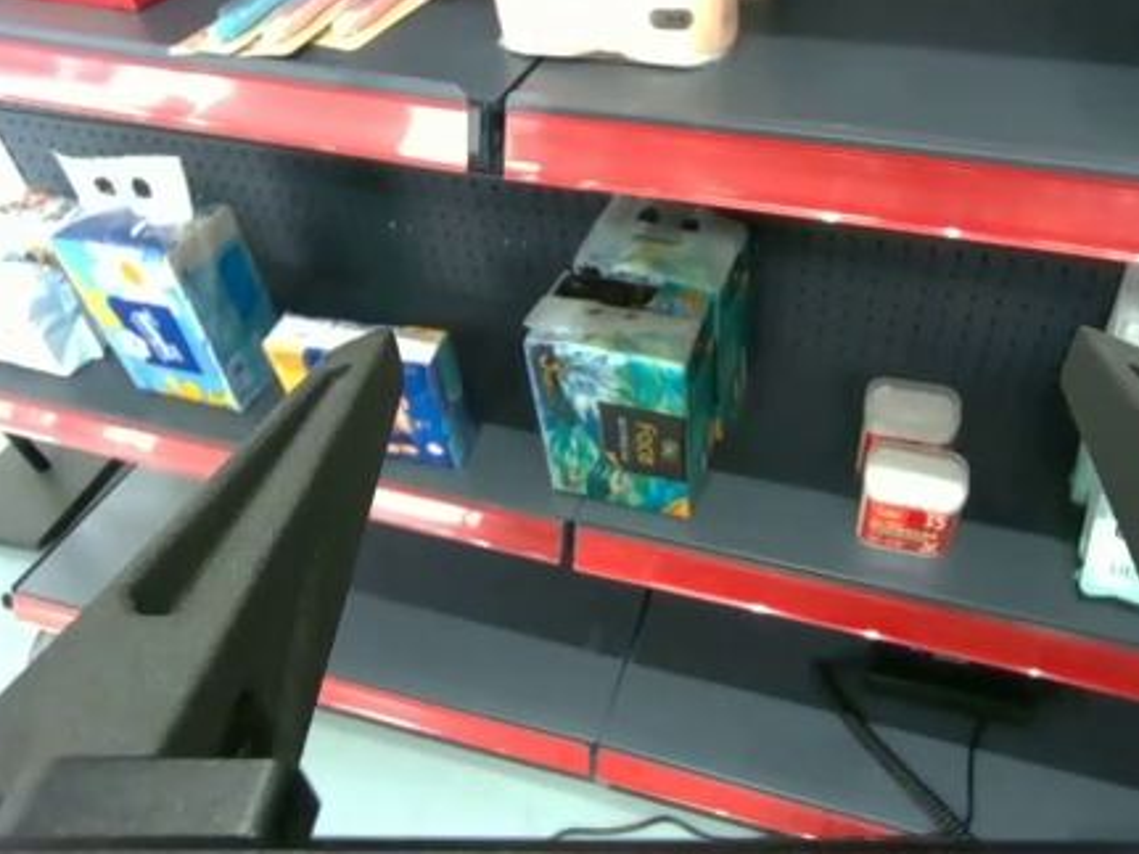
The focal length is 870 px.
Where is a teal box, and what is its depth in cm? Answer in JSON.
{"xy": [617, 334], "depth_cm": 65.9}
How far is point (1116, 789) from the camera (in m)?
0.93
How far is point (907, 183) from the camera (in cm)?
46.1
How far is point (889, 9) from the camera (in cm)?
59.8
